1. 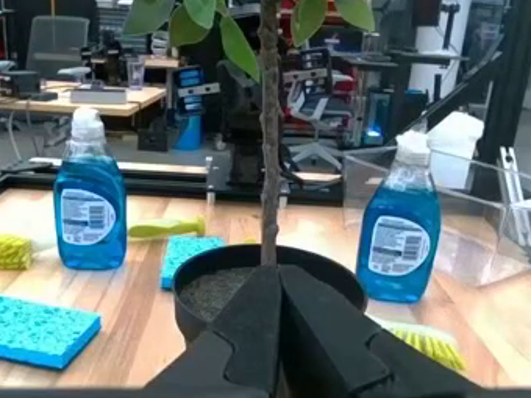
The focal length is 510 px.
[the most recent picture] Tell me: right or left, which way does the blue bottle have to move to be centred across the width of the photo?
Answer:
left
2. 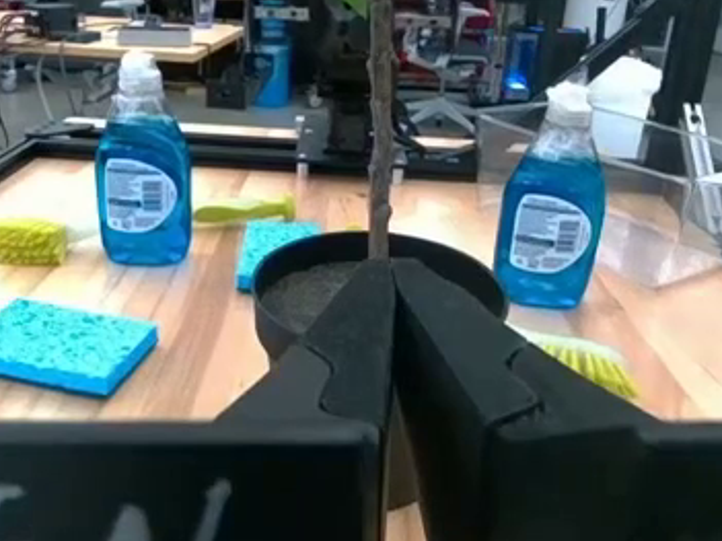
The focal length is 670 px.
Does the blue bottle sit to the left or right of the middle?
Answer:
right
